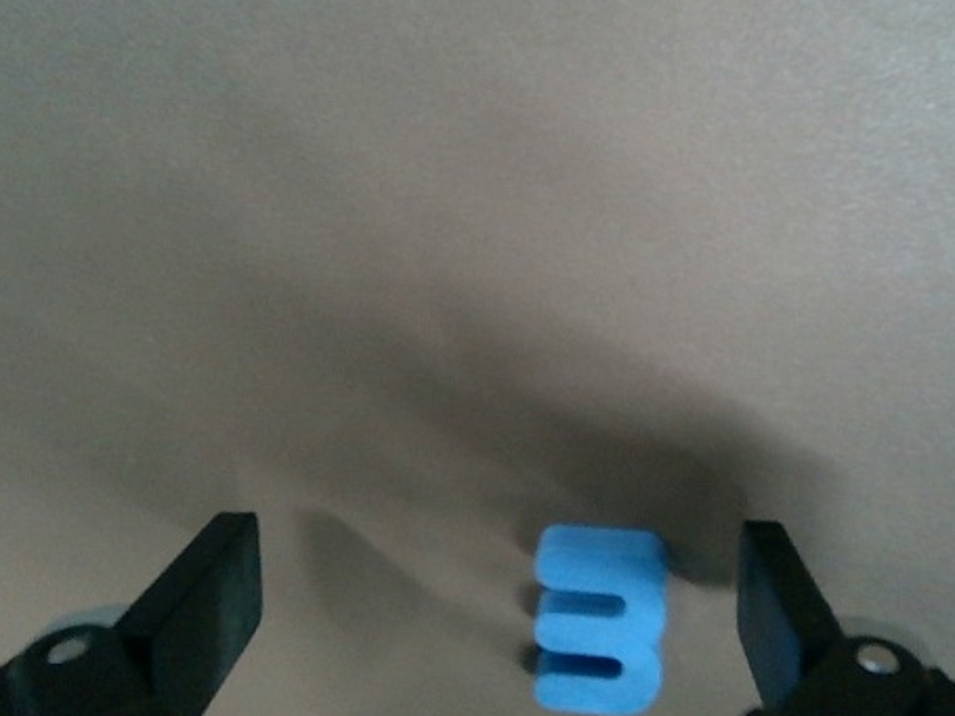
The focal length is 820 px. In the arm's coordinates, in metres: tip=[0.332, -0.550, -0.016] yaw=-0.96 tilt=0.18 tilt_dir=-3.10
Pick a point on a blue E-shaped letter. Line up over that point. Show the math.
Blue E-shaped letter: at (597, 624)
Where the gripper would land: (501, 560)
Offset right in the picture ≈ 0.019 m
Offset up in the picture ≈ 0.000 m
Picture right, in the arm's axes = (cos(yaw), sin(yaw)) = (cos(-0.96), sin(-0.96)) = (0.574, -0.819)
Picture up, in the arm's axes = (-sin(yaw), cos(yaw)) = (0.819, 0.574)
Move = offset right × picture right + offset up × picture up = 0.019 × (0.574, -0.819) + 0.000 × (0.819, 0.574) = (0.011, -0.016) m
Target = tip + move = (0.332, -0.550) + (0.011, -0.016) = (0.343, -0.566) m
Length of the move = √(0.011² + (-0.016)²) = 0.019 m
Lined up before the move (within 0.02 m)? 0.019 < 0.02, so yes
